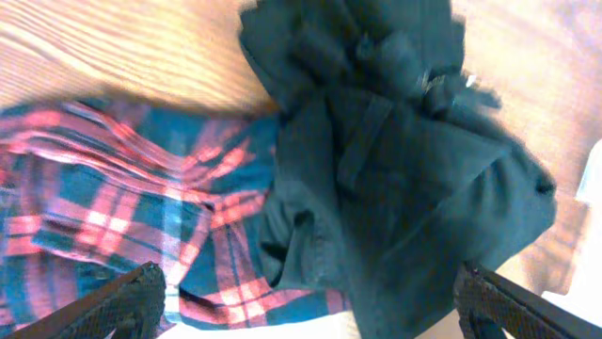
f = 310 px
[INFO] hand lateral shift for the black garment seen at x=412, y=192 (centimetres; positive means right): +7.1
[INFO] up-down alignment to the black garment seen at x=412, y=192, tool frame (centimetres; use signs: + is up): -2.7
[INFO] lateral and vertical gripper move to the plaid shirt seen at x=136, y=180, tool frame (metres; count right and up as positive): -0.120, -0.031
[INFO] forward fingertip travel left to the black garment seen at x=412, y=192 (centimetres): 10.0
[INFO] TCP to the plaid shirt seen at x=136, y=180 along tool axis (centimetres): 12.3
